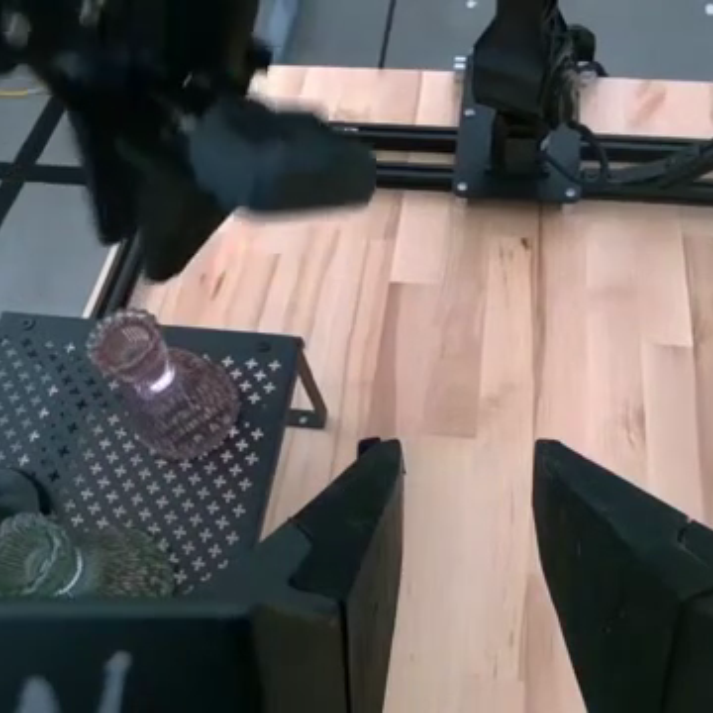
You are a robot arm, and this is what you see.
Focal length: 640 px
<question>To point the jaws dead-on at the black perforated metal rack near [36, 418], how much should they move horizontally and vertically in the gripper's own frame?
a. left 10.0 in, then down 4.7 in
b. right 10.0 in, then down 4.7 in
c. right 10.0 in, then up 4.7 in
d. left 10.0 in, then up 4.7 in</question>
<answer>a. left 10.0 in, then down 4.7 in</answer>
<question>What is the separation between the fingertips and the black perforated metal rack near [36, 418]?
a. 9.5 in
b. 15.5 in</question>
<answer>b. 15.5 in</answer>
